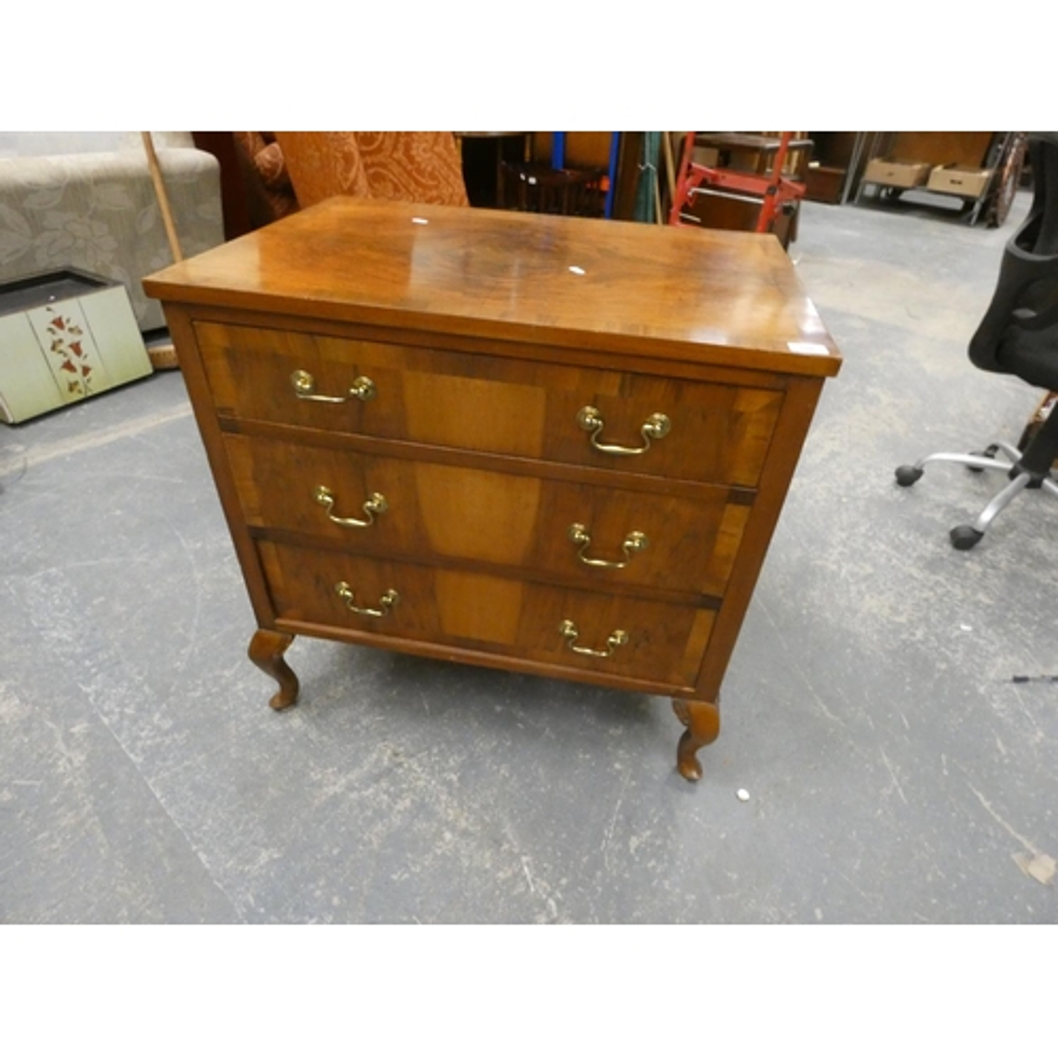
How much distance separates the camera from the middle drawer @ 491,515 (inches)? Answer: 38.6
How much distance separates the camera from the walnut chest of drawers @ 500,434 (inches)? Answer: 35.7
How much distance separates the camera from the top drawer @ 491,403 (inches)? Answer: 34.8
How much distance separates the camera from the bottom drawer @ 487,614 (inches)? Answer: 43.0
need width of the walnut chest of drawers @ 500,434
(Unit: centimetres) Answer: 75.0
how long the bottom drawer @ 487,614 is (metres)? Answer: 0.632
